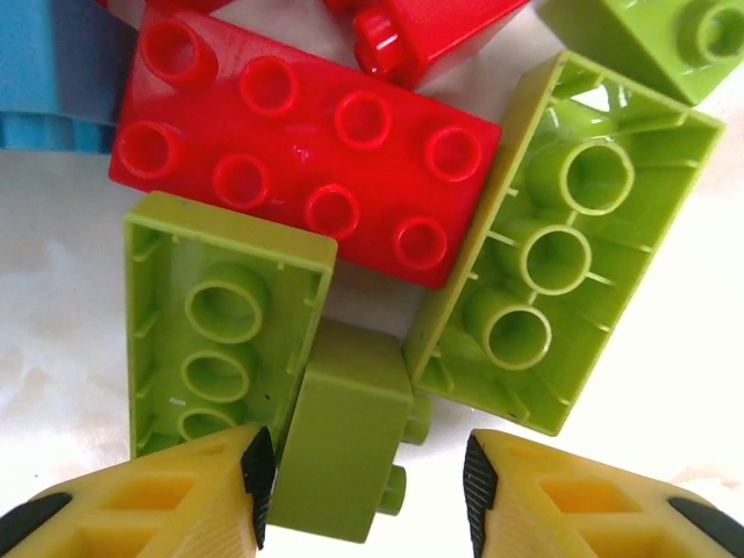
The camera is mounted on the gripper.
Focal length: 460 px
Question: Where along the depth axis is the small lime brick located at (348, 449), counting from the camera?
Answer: Approximately 8.0cm

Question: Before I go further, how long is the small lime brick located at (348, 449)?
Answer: Approximately 4.2cm

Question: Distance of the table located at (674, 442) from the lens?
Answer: Approximately 11.6cm

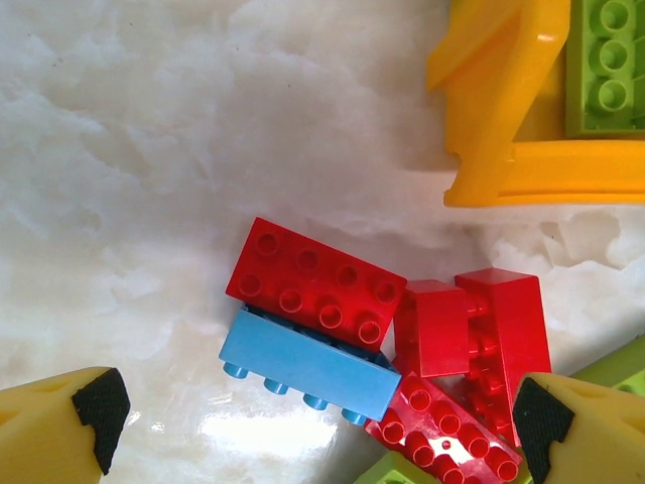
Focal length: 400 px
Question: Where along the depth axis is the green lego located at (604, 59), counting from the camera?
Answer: Approximately 16.6cm

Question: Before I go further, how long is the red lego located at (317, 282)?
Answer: Approximately 6.3cm

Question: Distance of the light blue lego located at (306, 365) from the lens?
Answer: Approximately 14.0cm

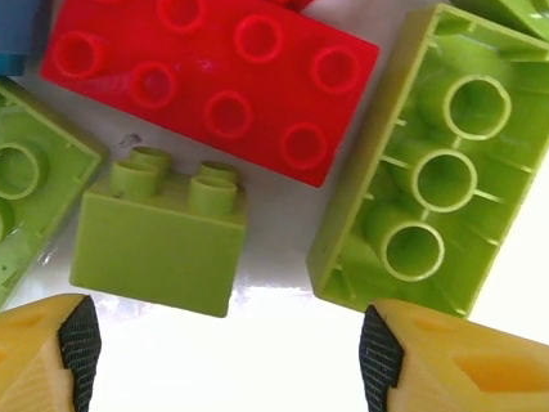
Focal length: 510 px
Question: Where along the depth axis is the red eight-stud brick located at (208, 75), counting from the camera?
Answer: Approximately 10.2cm

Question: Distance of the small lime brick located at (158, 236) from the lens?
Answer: Approximately 9.9cm

